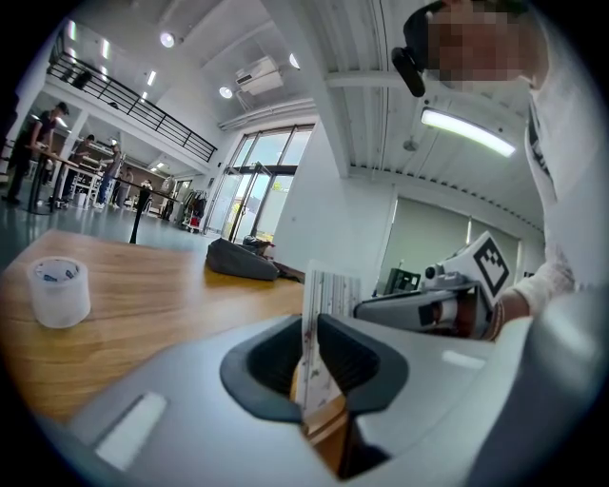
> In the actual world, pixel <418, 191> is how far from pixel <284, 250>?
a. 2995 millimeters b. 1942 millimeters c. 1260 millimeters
a
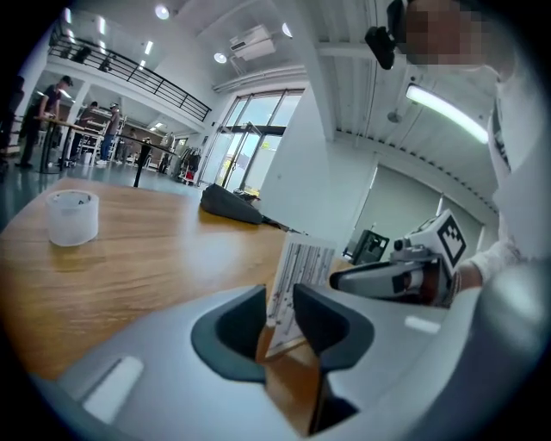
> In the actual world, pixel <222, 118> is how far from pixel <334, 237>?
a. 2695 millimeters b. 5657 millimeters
b
